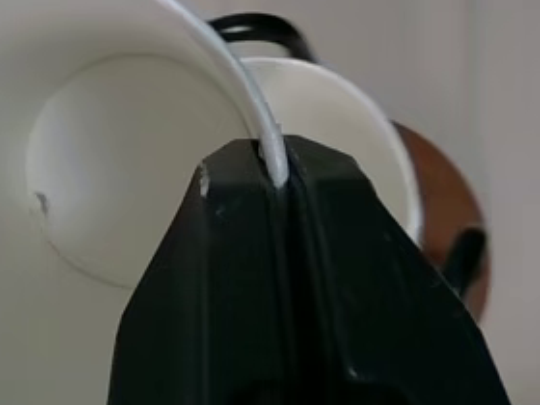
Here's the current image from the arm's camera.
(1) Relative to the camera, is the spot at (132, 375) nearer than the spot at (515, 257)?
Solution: yes
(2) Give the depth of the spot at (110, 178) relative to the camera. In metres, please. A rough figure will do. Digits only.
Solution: 0.15
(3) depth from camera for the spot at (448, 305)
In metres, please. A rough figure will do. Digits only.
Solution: 0.07
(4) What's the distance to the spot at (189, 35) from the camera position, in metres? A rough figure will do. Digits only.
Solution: 0.09
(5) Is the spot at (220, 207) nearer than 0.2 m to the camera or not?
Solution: yes
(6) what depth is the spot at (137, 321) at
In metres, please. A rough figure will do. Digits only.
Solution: 0.07
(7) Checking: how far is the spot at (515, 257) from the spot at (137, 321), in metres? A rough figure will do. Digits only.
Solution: 0.22
